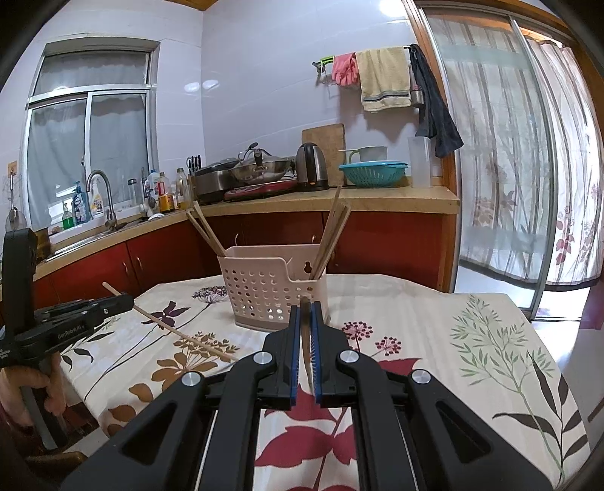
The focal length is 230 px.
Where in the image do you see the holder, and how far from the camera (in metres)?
[272,291], 0.373 metres

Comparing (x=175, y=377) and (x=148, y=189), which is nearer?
(x=175, y=377)

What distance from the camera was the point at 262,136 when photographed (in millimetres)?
1359

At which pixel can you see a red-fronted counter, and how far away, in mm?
[377,199], 592 mm

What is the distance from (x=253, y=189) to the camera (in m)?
0.972

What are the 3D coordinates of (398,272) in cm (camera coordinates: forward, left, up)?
(65.1, -27.9, -5.2)

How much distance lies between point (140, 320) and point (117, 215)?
1097 millimetres

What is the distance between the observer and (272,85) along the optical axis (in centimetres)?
119.2

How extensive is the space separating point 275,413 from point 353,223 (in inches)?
21.61

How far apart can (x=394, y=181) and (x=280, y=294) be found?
76.9 cm

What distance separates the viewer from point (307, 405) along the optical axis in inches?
9.67

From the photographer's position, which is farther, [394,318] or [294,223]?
[294,223]

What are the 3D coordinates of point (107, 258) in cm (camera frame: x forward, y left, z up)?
(68.9, 80.6, -1.7)

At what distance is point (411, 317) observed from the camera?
1.274 feet

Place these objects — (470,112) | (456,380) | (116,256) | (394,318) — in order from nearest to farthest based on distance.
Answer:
(456,380) → (394,318) → (116,256) → (470,112)

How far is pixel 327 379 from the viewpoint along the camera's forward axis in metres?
0.068

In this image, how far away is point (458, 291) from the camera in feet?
3.988

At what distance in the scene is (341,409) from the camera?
0.767ft

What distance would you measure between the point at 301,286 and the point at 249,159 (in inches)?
32.57
